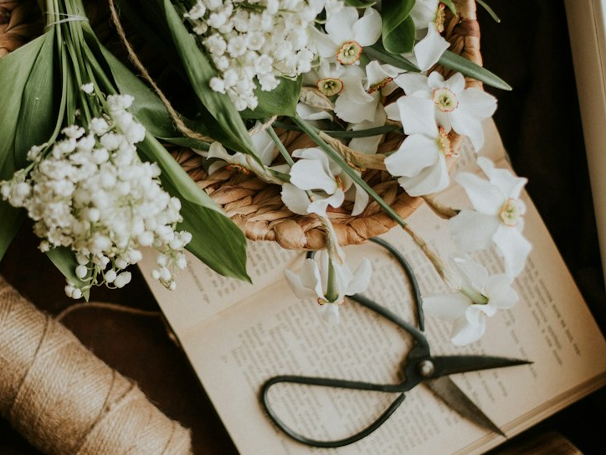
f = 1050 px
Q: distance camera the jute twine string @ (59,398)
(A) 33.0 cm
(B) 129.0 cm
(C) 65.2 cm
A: C
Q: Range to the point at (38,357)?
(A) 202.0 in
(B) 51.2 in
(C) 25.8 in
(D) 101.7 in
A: C
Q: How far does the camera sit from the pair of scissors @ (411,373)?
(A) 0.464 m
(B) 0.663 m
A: B
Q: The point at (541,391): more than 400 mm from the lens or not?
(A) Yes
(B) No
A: A
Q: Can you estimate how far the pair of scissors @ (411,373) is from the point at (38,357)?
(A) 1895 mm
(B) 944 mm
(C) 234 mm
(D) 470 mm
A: C
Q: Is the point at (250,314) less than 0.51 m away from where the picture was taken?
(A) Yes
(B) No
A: B
